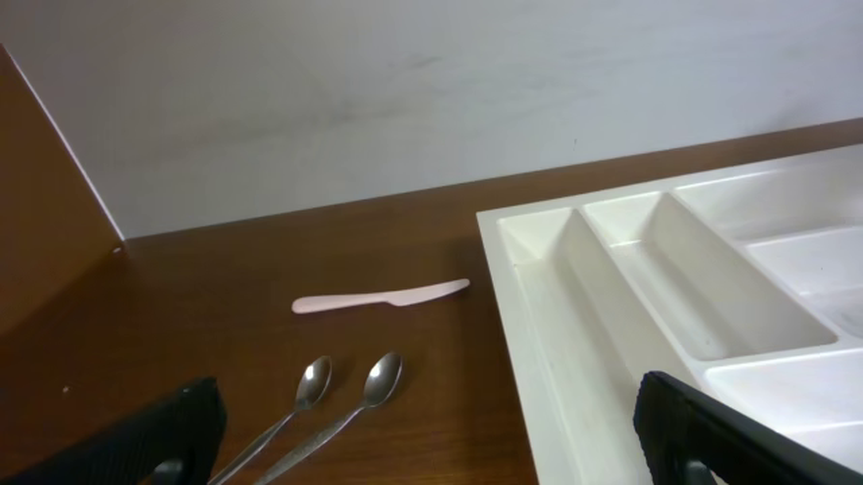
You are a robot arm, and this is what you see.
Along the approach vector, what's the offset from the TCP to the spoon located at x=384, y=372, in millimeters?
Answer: 172 millimeters
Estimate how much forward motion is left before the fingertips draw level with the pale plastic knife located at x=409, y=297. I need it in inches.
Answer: 10.9 inches
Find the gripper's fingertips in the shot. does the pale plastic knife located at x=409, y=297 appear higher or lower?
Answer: Higher
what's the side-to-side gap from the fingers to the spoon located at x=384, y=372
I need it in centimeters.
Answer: 3.4 centimeters left
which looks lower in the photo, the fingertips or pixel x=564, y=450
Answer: Pixel x=564, y=450
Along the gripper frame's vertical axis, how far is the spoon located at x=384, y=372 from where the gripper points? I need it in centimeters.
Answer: 15.0 centimeters down
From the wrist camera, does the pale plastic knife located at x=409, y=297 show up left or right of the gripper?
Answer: Left
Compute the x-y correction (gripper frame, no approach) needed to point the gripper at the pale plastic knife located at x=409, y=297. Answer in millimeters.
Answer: 22 millimeters left, then 154 millimeters down
